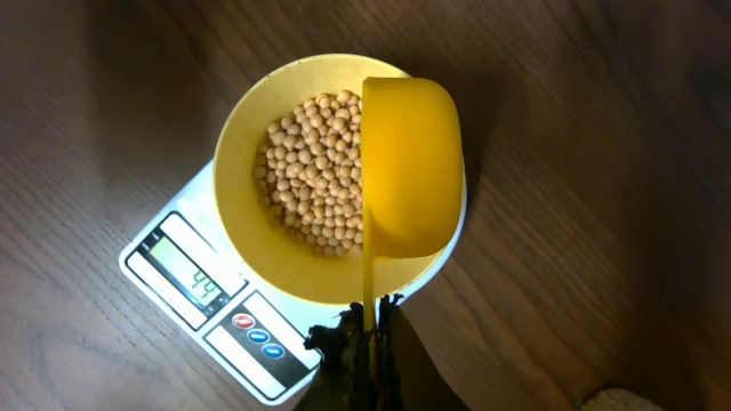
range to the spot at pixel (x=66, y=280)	10.2 in
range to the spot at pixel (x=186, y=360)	10.7 in
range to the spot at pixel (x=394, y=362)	2.6 in
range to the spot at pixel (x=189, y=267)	9.6 in
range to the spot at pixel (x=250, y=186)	7.8 in
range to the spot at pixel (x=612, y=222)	10.6 in
